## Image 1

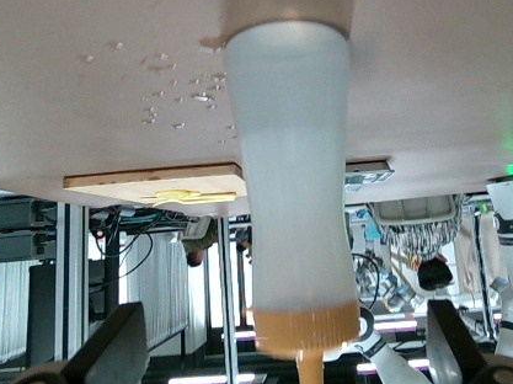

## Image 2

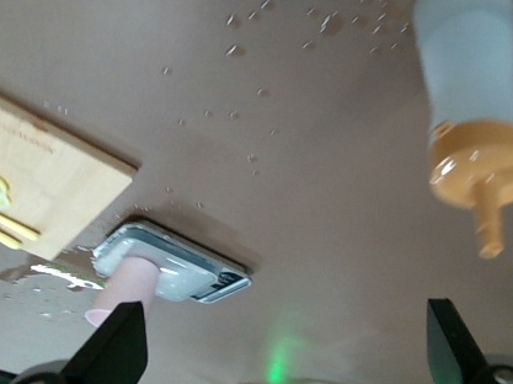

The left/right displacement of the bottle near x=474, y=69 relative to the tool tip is 0.102 metres right.
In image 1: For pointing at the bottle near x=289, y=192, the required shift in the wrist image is up.
